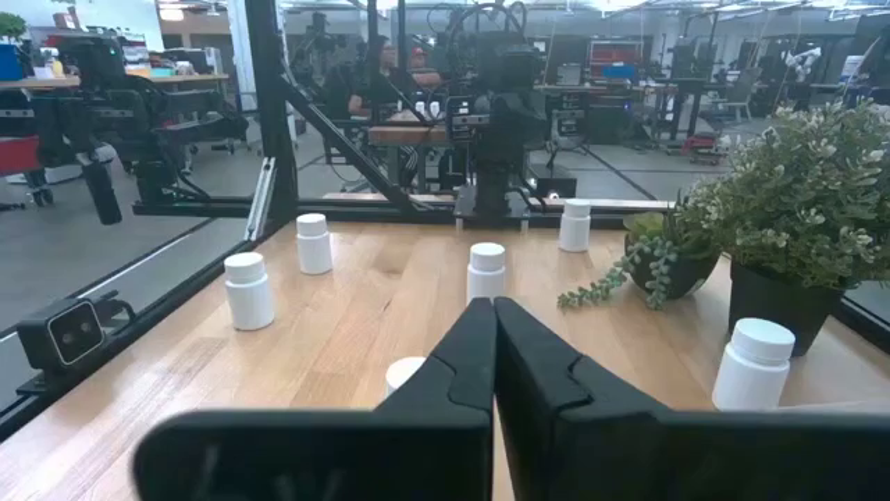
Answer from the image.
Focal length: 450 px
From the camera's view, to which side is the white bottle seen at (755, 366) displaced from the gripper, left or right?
Right.
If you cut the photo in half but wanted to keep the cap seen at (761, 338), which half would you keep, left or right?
Right.
